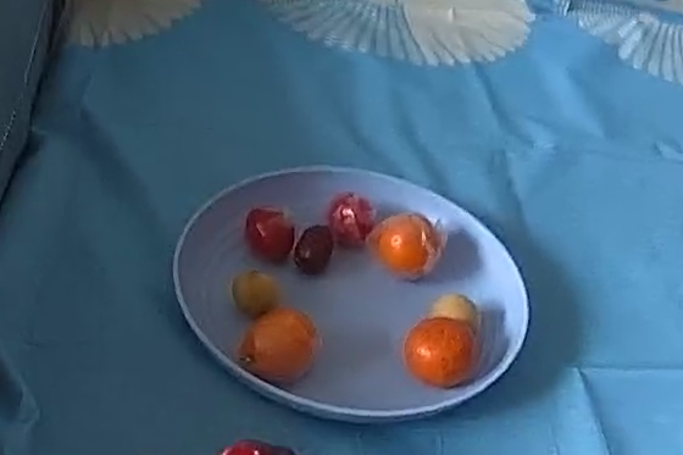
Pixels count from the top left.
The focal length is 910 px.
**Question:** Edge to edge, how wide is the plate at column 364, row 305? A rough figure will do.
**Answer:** 0.20 m.

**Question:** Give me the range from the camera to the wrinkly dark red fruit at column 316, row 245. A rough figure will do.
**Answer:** 0.53 m.

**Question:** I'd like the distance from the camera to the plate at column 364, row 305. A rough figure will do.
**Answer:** 0.52 m.

